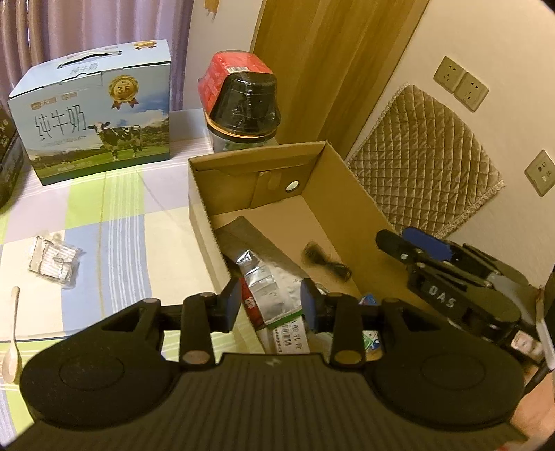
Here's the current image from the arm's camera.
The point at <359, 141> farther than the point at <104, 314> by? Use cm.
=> 60.2 cm
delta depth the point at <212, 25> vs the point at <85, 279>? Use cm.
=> 34.9 cm
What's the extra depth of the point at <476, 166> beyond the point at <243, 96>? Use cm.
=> 15.5 cm
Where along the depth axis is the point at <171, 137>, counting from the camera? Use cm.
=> 47.7 cm
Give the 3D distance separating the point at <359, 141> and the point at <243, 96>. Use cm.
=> 62.2 cm
